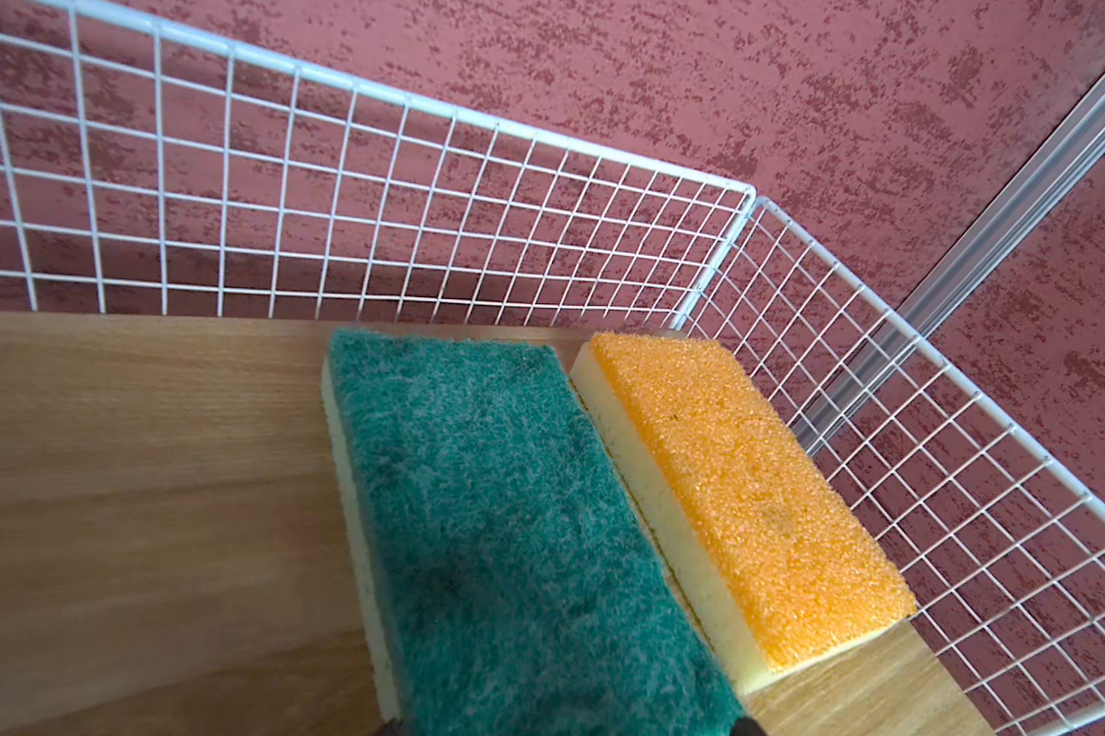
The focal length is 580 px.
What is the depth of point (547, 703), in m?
0.108
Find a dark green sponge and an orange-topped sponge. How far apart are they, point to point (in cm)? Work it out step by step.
Dark green sponge: pixel (549, 674), depth: about 11.1 cm
Orange-topped sponge: pixel (789, 579), depth: about 16.1 cm
Gap in the image plane: about 6.5 cm
Depth gap = 16.1 - 11.1 = 5.0 cm
Total distance = sqrt(gap in the image plane^2 + depth gap^2) = sqrt(6.5^2 + 5.0^2) = 8.2 cm
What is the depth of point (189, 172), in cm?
26.3
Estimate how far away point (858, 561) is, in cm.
18.1
